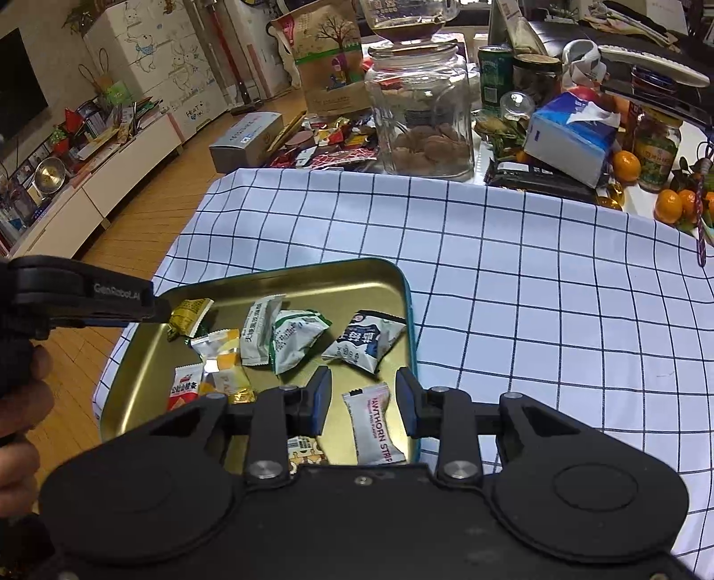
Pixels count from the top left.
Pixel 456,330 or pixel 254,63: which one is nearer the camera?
The closer one is pixel 456,330.

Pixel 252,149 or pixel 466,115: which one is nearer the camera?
The closer one is pixel 466,115.

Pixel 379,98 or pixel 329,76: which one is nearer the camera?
The closer one is pixel 379,98.

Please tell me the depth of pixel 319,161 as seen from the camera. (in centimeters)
Maybe 43.2cm.

